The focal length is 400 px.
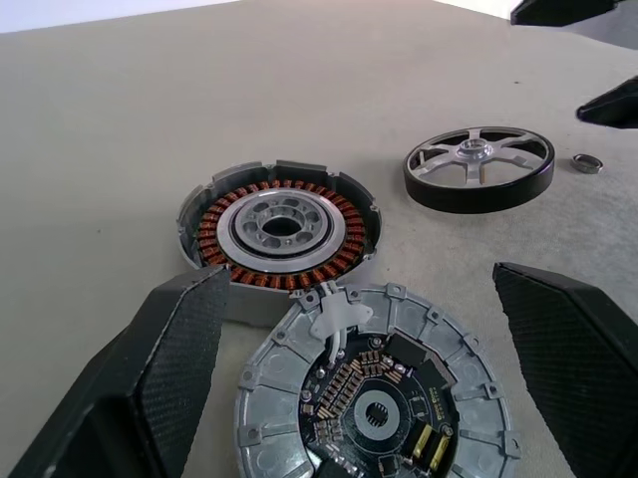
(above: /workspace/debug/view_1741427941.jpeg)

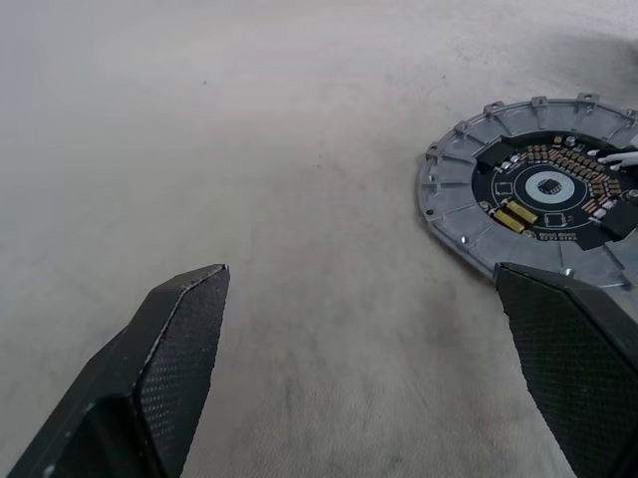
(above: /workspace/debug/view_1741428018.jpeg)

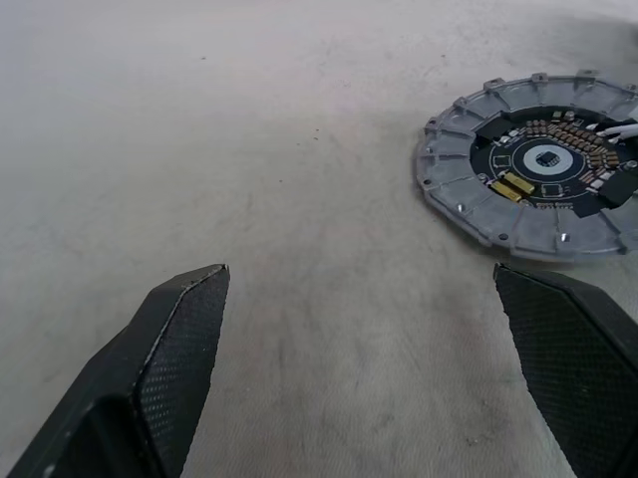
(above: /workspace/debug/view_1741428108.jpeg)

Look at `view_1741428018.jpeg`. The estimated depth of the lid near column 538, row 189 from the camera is 124 millimetres.
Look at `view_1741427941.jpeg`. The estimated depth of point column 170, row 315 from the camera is 68 millimetres.
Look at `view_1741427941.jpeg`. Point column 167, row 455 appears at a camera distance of 64 millimetres.
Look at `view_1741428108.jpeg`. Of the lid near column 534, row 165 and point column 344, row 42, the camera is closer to the lid near column 534, row 165.
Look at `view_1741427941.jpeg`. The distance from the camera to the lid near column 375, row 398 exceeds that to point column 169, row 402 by 53 millimetres.
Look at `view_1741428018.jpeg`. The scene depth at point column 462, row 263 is 116 millimetres.
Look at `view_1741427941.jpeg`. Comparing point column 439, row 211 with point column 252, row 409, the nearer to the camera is point column 252, row 409.
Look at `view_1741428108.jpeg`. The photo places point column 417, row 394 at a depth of 91 millimetres.
